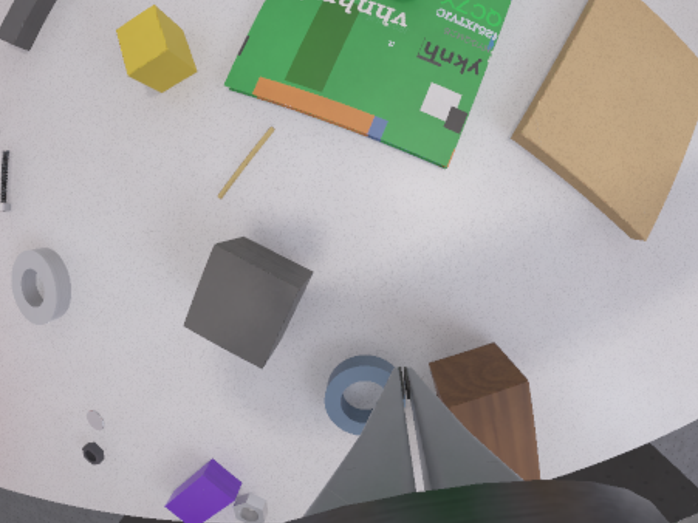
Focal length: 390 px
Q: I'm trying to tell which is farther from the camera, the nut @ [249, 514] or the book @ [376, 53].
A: The nut.
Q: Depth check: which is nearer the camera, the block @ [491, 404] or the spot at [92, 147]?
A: The block @ [491, 404].
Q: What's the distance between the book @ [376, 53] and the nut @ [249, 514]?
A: 36.3 centimeters.
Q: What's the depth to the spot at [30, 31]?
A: 22.1 centimeters.
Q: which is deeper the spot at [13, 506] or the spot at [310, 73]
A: The spot at [13, 506].
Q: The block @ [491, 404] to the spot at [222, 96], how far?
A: 25.2 centimeters.
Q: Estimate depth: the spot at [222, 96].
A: 23.6 centimeters.
